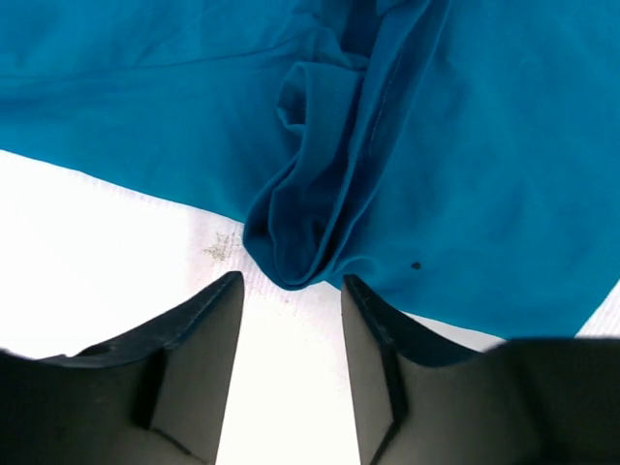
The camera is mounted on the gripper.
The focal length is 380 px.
camera range to the point at (110,118) ... 184 mm
3D dist the point at (55,270) to the point at (64,77) ... 108 mm
lens-to-point at (124,200) distance ... 205 mm
the point at (55,270) depth estimate ... 218 mm
